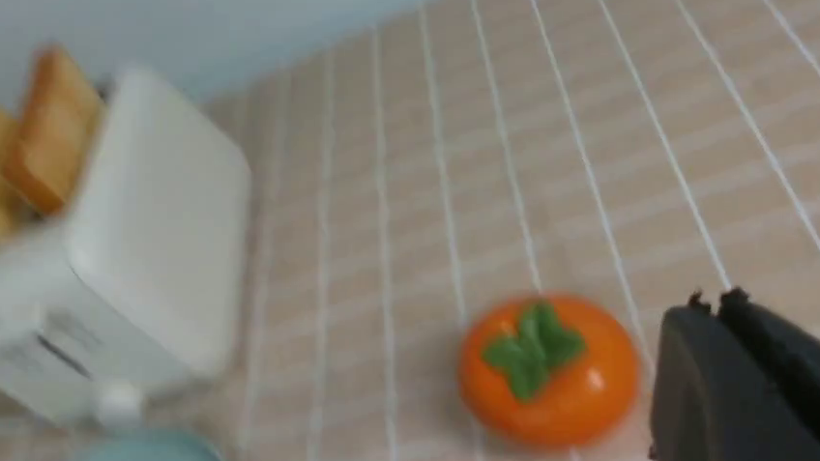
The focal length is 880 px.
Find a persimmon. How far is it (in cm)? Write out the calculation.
Pixel: (548, 375)
Opposite edges: (458, 375), (637, 367)
Span in pixels = sqrt((637 - 458)**2 + (375 - 367)**2) = 179 px
True span ~ 8.4 cm
Depth = focal length * true span / span in pixels = 880 * 8.4 / 179 = 41.3 cm
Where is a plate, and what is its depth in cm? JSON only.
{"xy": [157, 459], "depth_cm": 53.4}
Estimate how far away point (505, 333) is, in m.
0.43
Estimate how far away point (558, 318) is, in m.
0.42
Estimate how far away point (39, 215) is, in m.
0.53
